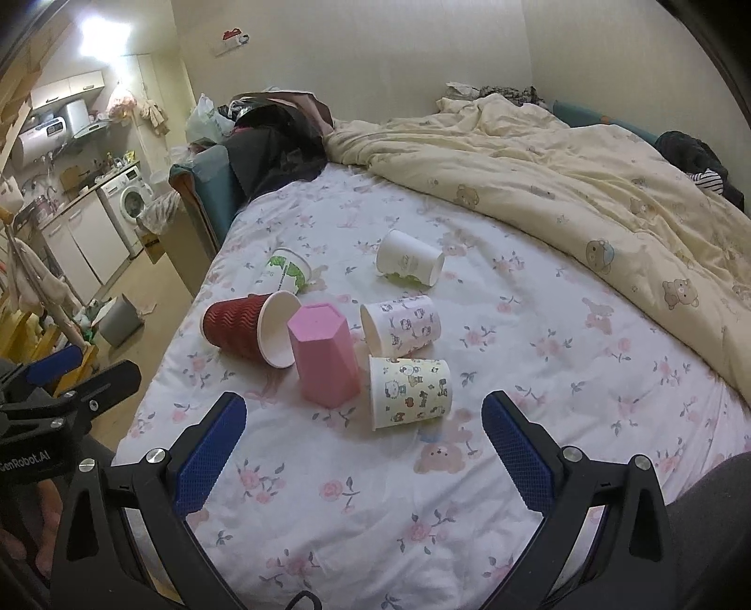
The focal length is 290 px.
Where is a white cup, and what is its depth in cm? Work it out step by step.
Pixel: (402, 255)
Endpoints: (404, 277), (416, 239)
Span in the image = sqrt((416 - 404)^2 + (277 - 239)^2) = 40 px
Physical span: about 5.6 cm
Distance = focal length * physical span / span in the image = 290 * 5.6 / 40 = 40.6 cm
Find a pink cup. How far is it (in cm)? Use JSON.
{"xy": [319, 331], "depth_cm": 24.2}
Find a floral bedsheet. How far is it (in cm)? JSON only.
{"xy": [319, 503], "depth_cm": 20.8}
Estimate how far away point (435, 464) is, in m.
0.220
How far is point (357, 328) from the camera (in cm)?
36.4
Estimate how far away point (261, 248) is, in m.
0.540
